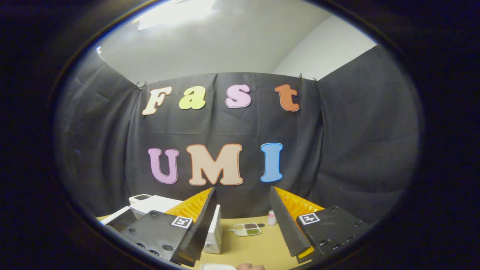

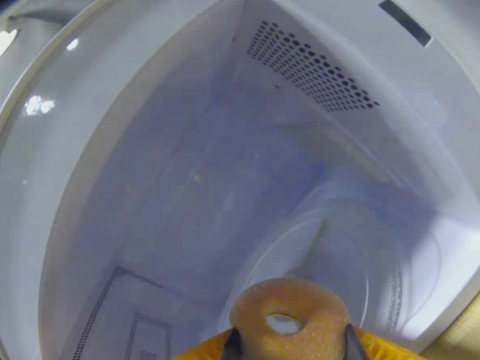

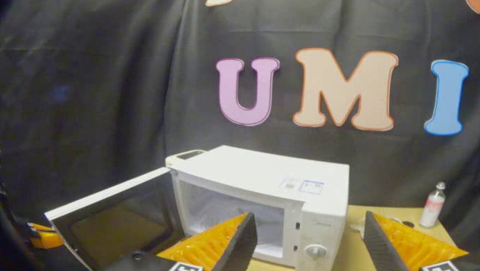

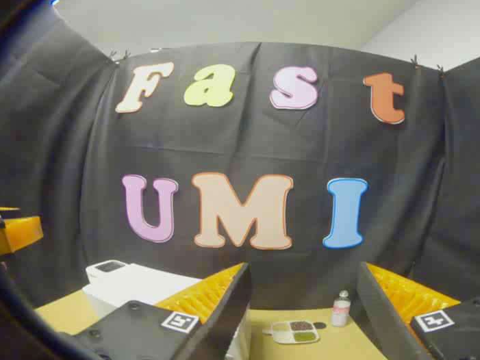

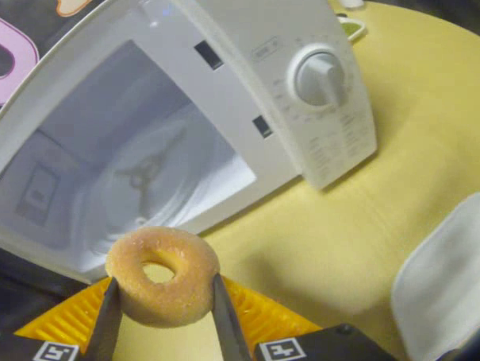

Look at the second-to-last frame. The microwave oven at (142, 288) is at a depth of 61.5 centimetres.
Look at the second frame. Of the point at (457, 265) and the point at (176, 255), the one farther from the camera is the point at (176, 255).
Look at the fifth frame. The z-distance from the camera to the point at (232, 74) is 16.4 centimetres.
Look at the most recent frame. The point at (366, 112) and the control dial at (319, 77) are 7.0 centimetres apart.
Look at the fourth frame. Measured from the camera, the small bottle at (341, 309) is 60.8 centimetres away.
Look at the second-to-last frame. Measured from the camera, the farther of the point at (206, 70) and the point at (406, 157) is the point at (206, 70).
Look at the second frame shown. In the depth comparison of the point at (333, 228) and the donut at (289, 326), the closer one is the donut at (289, 326).
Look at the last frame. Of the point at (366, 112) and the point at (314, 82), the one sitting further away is the point at (366, 112).
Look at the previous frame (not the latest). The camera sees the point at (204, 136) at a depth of 84.4 centimetres.
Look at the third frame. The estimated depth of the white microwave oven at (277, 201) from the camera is 41.9 centimetres.
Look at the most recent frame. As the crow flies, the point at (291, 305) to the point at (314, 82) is 19.8 centimetres.
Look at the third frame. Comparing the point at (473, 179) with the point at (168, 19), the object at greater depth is the point at (168, 19).
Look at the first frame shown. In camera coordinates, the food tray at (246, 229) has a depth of 56.0 centimetres.
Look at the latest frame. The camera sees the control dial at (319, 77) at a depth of 14.5 centimetres.
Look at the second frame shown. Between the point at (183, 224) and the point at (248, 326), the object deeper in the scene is the point at (183, 224).
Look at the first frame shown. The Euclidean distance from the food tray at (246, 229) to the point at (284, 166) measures 59.2 centimetres.
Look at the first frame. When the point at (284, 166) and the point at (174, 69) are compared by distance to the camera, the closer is the point at (284, 166).
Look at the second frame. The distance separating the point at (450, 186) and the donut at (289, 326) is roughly 12.0 centimetres.
